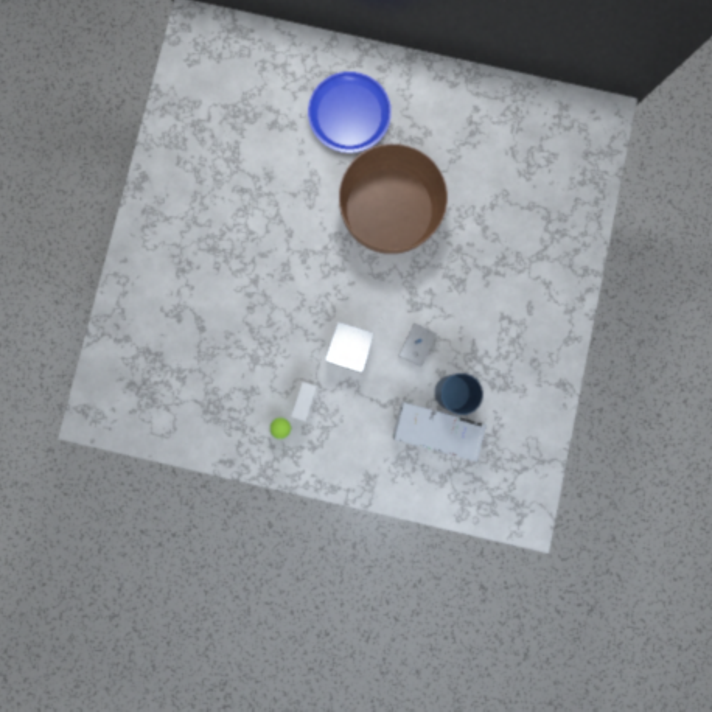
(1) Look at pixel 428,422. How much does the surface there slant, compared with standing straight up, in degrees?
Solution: 90
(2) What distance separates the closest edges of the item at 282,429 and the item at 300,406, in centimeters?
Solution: 1.2
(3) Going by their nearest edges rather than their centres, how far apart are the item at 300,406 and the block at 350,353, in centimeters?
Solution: 5.0
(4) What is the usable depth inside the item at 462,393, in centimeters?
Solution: 8.3
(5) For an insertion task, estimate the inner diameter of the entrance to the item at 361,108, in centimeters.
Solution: 15.2
